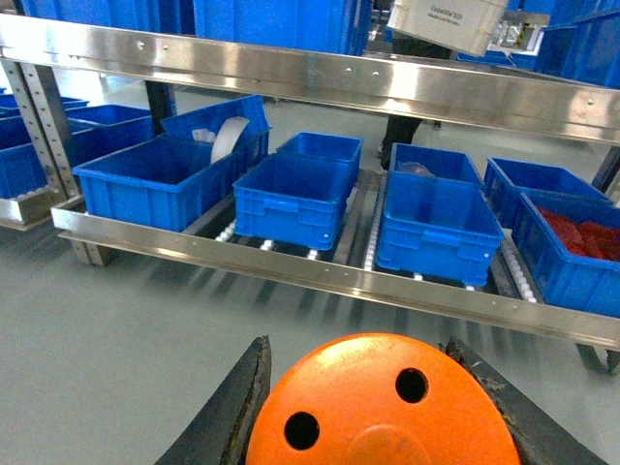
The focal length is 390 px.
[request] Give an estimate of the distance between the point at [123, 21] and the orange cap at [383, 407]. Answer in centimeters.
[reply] It's about 108.9 cm.
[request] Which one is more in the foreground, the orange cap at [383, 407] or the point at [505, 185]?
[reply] It looks like the orange cap at [383, 407] is nearer.
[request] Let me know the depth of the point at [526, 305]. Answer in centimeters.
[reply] Its depth is about 105.1 cm.
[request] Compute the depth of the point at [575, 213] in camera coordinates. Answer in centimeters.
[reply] I'd estimate 142.8 cm.
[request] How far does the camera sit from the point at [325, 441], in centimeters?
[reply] Looks like 6.4 cm.
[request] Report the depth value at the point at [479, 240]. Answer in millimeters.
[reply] Estimated at 1074 mm.
